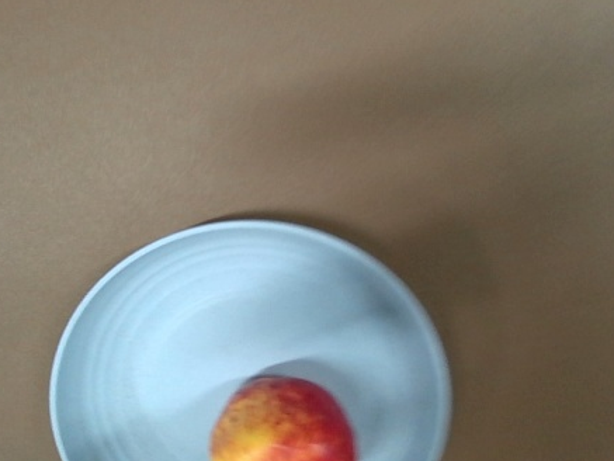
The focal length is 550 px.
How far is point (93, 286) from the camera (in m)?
0.28
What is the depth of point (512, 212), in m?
0.28
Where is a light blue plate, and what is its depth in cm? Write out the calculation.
Location: (180, 332)
Edges: (49, 399), (451, 399)
Span in pixels = 451 − 49 = 402 px
Real span ≈ 20.0 cm
Depth = focal length × real span ÷ span in pixels = 550 × 20.0 ÷ 402 = 27.4 cm
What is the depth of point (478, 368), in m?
0.30
